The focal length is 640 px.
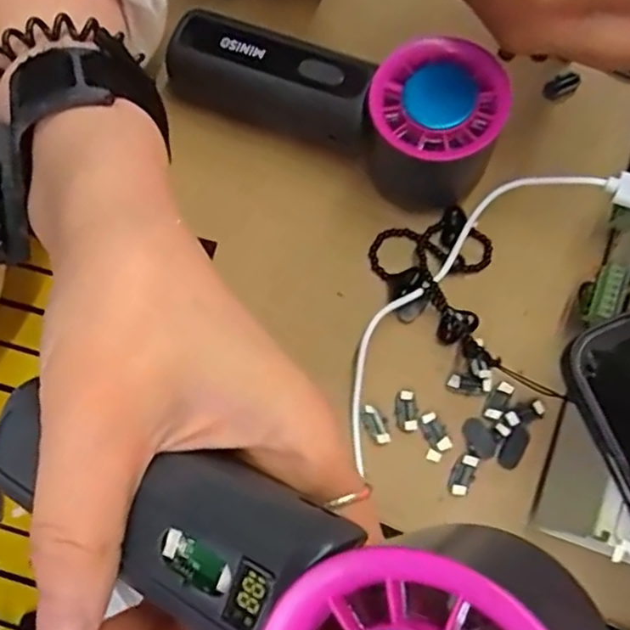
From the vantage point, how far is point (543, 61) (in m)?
0.341

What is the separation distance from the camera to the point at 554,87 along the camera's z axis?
341 millimetres

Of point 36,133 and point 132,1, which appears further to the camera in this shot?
point 132,1

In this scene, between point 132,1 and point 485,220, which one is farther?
point 485,220

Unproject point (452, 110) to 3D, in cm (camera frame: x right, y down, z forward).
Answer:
(5.6, -8.3, 27.4)

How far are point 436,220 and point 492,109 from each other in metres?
0.057

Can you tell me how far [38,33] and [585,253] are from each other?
0.823 feet

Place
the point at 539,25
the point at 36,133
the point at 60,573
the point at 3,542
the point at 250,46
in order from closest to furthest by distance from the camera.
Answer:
the point at 60,573
the point at 36,133
the point at 539,25
the point at 3,542
the point at 250,46

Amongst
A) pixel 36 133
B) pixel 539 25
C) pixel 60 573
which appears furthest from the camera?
pixel 539 25

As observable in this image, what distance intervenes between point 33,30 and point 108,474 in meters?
0.165

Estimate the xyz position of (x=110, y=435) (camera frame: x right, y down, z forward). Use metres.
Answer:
(-0.045, 0.027, 0.136)

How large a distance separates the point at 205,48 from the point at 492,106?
132 mm

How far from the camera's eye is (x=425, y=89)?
27.9 cm

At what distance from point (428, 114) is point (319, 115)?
0.170 ft

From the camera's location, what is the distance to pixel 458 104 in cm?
27.5

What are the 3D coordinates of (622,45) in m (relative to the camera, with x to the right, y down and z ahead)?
(0.109, -0.095, 0.243)

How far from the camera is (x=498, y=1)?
0.815 feet

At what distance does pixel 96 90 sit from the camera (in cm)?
19.8

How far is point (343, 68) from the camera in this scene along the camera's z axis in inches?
11.57

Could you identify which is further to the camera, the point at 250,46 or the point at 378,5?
the point at 378,5

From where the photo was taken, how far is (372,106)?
0.279 meters

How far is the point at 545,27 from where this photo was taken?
0.246 meters

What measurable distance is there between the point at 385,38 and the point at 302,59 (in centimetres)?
7.9
